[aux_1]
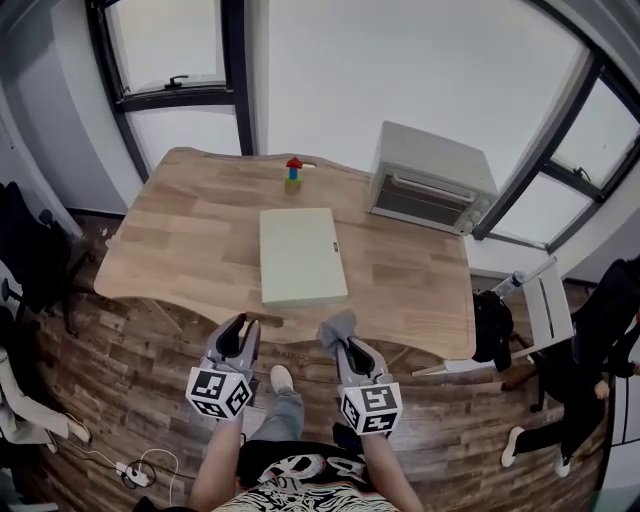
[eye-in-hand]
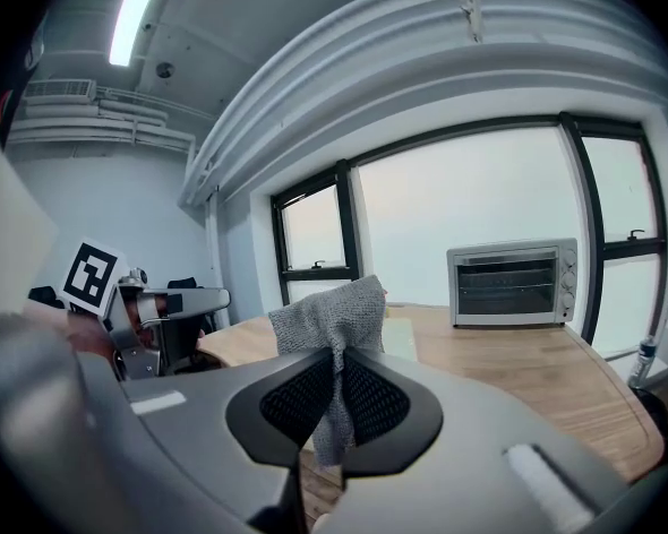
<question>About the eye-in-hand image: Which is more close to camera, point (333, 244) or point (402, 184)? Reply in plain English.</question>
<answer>Between point (333, 244) and point (402, 184), the one closer to the camera is point (402, 184).</answer>
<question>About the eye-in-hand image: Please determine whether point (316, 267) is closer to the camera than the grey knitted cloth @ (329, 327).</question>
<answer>nope</answer>
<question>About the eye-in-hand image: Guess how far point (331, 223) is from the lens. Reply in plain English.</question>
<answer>Point (331, 223) sits 1.45m from the camera.</answer>
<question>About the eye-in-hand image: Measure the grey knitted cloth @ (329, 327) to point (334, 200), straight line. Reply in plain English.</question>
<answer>Point (334, 200) lies at a distance from the grey knitted cloth @ (329, 327) of about 1.42m.</answer>
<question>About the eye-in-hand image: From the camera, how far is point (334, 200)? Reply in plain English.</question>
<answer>The range from the camera to point (334, 200) is 1.39m.</answer>
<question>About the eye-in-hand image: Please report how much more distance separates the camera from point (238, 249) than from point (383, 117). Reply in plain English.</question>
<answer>Measured from the camera, point (238, 249) sits behind point (383, 117) by 1.03m.</answer>
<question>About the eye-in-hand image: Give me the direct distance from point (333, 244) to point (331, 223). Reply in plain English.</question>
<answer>Going straight from point (333, 244) to point (331, 223) covers 0.18m.</answer>
